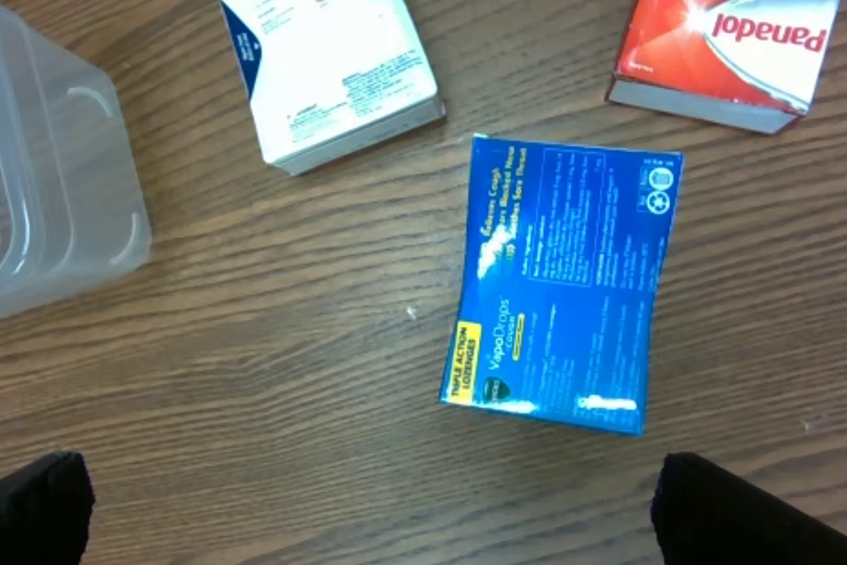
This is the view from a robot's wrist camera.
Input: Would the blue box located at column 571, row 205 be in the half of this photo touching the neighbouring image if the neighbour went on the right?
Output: yes
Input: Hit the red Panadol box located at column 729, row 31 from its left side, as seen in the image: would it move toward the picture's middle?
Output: no
